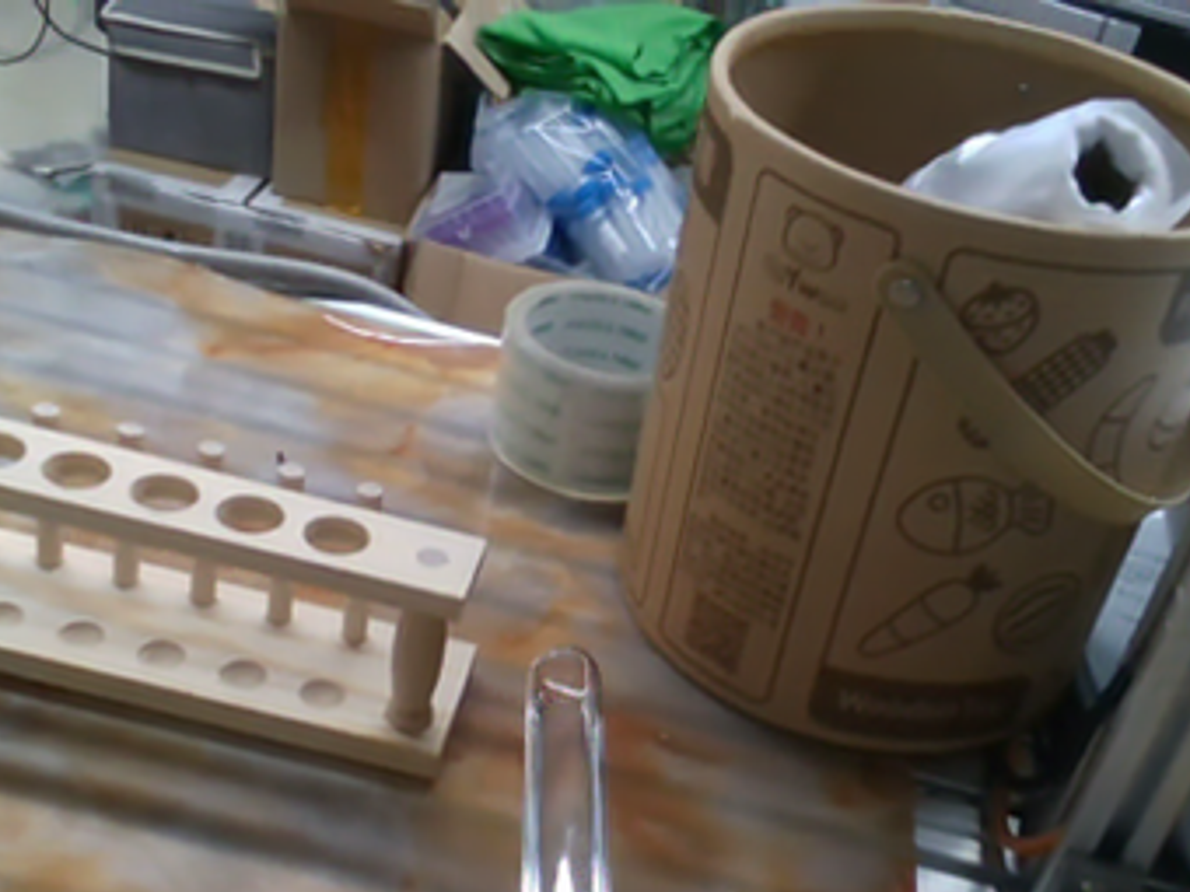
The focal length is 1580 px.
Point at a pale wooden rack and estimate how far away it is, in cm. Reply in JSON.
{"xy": [190, 645], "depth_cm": 56.9}
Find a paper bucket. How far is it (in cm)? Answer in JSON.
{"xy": [922, 435], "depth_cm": 52.0}
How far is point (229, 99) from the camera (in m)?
2.048
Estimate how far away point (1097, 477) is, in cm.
52.4
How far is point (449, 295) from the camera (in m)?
1.928
